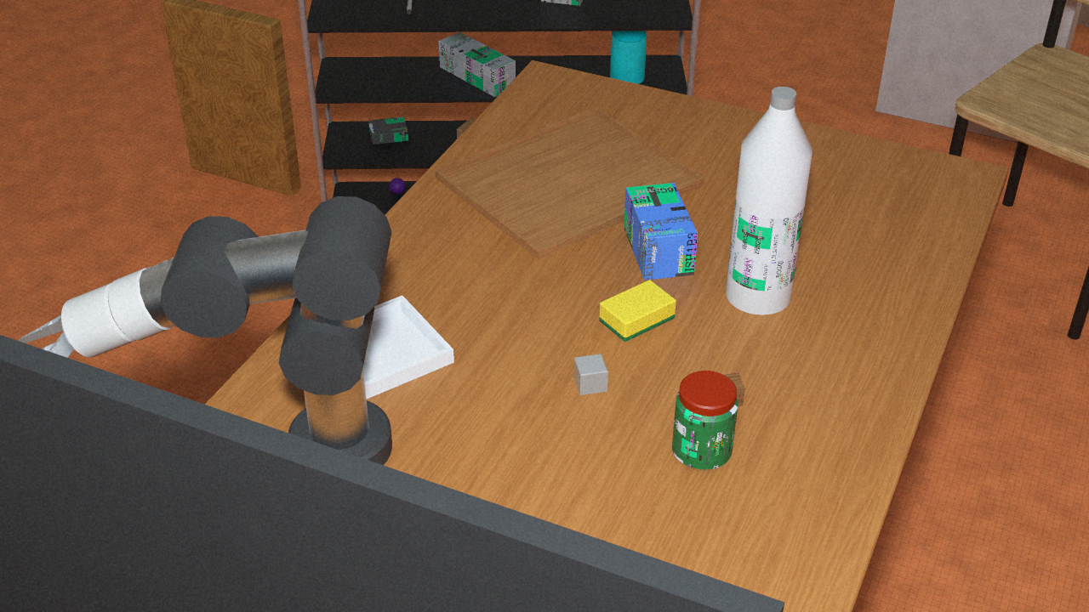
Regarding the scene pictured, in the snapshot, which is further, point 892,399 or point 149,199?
point 149,199

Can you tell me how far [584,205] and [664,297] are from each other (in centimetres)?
27.5

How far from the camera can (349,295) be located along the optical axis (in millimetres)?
1438

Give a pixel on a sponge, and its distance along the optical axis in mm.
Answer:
[637, 310], 1805 mm

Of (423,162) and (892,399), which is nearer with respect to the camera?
(892,399)

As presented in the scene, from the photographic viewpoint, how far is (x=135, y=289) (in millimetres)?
1490

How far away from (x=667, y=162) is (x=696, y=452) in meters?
0.66

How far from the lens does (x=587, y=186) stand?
2.08 m

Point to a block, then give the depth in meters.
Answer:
(590, 374), 1.704 meters

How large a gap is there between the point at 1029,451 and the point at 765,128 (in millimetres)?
1514

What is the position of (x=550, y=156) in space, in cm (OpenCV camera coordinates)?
(0.9, -23.0, 214.5)

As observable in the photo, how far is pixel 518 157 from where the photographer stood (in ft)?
7.03

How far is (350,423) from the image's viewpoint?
158.1 cm

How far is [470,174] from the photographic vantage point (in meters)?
2.10

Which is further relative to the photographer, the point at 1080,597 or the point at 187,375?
the point at 187,375

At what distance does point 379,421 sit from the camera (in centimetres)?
163.6

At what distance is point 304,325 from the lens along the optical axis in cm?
148.3

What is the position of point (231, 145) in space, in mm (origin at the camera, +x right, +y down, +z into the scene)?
(-813, -417, 3626)

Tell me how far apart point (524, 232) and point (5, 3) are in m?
3.16
